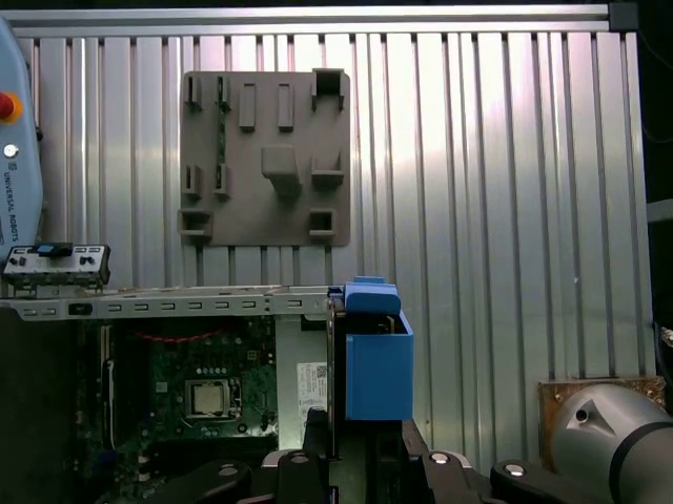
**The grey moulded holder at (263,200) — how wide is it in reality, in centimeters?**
20.9 centimeters

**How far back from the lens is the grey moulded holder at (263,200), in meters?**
0.512 meters

